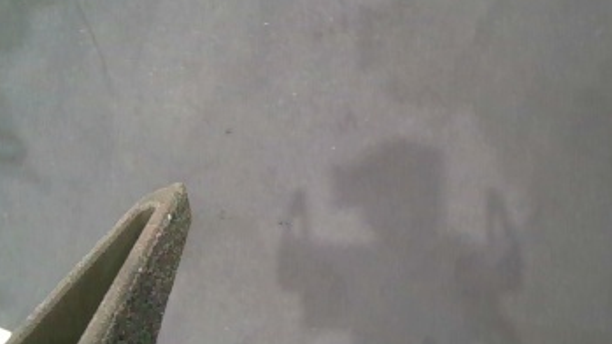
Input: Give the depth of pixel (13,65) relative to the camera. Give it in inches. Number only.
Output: 13.1
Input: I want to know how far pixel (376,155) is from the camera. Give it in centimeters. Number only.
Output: 30.8
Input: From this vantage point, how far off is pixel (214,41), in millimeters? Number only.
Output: 317
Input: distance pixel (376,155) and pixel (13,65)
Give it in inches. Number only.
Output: 8.1
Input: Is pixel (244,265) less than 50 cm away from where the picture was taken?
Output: yes
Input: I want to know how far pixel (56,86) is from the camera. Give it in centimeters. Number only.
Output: 33.1
